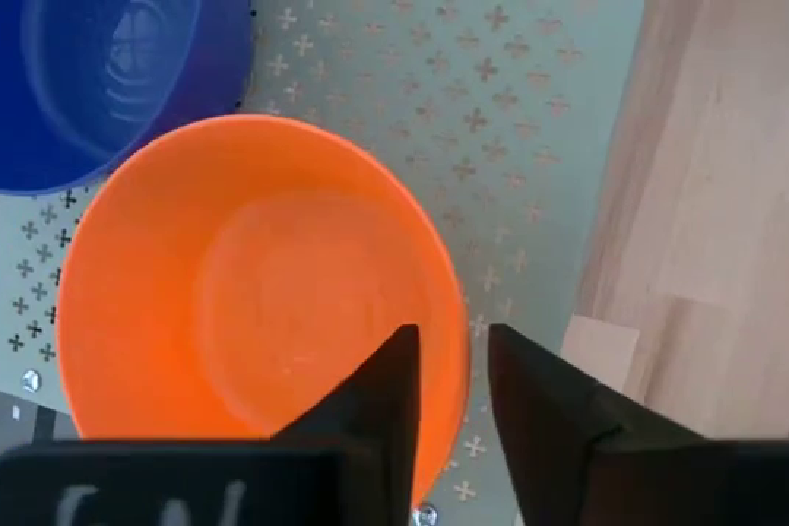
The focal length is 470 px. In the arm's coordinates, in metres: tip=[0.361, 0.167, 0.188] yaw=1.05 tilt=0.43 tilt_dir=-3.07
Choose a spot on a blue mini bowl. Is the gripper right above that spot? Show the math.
Blue mini bowl: pixel (104, 81)
Going straight down, the gripper lands at: (509, 300)
Offset right in the picture ≈ -0.139 m
Offset up in the picture ≈ 0.091 m
Picture right, in the arm's axes = (cos(yaw), sin(yaw)) = (cos(1.05), sin(1.05)) = (0.498, 0.867)
Picture up, in the arm's axes = (-sin(yaw), cos(yaw)) = (-0.867, 0.498)
Move = offset right · picture right + offset up · picture up = -0.139 · (0.498, 0.867) + 0.091 · (-0.867, 0.498) = (-0.148, -0.075) m
Goal = tip + move = (0.361, 0.167) + (-0.148, -0.075) = (0.213, 0.092) m
Length of the move = √((-0.148)² + (-0.075)²) = 0.166 m
Lined up (within 0.02 m)? 0.166 ≥ 0.02, so no
